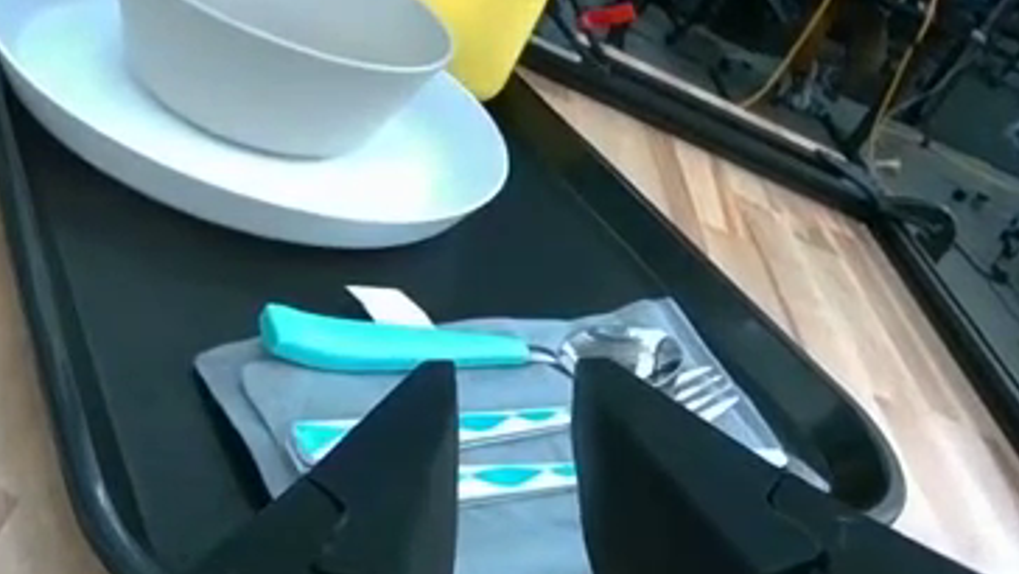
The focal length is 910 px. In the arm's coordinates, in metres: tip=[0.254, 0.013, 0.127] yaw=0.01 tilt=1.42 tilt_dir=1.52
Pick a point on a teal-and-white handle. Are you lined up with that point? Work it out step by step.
Teal-and-white handle: at (488, 427)
Going straight down, the gripper lands: below the image
Error right in the image ≈ 0.059 m
Error up in the image ≈ 0.175 m
Image right, in the arm's axes = (cos(yaw), sin(yaw)) = (cos(0.01), sin(0.01)) = (1.000, 0.010)
Image up, in the arm's axes = (-sin(yaw), cos(yaw)) = (-0.010, 1.000)
Move = error right · image right + error up · image up = 0.059 · (1.000, 0.010) + 0.175 · (-0.010, 1.000) = (0.057, 0.176) m
Goal = tip + move = (0.254, 0.013) + (0.057, 0.176) = (0.311, 0.189) m
Length of the move = √(0.057² + 0.176²) = 0.185 m
Lined up (within 0.02 m)? 0.185 ≥ 0.02, so no
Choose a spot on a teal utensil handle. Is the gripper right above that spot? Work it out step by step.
Teal utensil handle: at (326, 343)
Going straight down, the gripper lands: below the image
Error right in the image ≈ -0.008 m
Error up in the image ≈ 0.176 m
Image right, in the arm's axes = (cos(yaw), sin(yaw)) = (cos(0.01), sin(0.01)) = (1.000, 0.010)
Image up, in the arm's axes = (-sin(yaw), cos(yaw)) = (-0.010, 1.000)
Move = error right · image right + error up · image up = -0.008 · (1.000, 0.010) + 0.176 · (-0.010, 1.000) = (-0.010, 0.176) m
Goal = tip + move = (0.254, 0.013) + (-0.010, 0.176) = (0.244, 0.189) m
Length of the move = √((-0.010)² + 0.176²) = 0.176 m
Lined up (within 0.02 m)? 0.176 ≥ 0.02, so no
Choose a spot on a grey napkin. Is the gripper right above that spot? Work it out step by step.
Grey napkin: at (519, 547)
Going straight down, the gripper lands: below the image
Error right in the image ≈ 0.070 m
Error up in the image ≈ 0.126 m
Image right, in the arm's axes = (cos(yaw), sin(yaw)) = (cos(0.01), sin(0.01)) = (1.000, 0.010)
Image up, in the arm's axes = (-sin(yaw), cos(yaw)) = (-0.010, 1.000)
Move = error right · image right + error up · image up = 0.070 · (1.000, 0.010) + 0.126 · (-0.010, 1.000) = (0.069, 0.127) m
Goal = tip + move = (0.254, 0.013) + (0.069, 0.127) = (0.323, 0.140) m
Length of the move = √(0.069² + 0.127²) = 0.145 m
Lined up (within 0.02 m)? 0.145 ≥ 0.02, so no
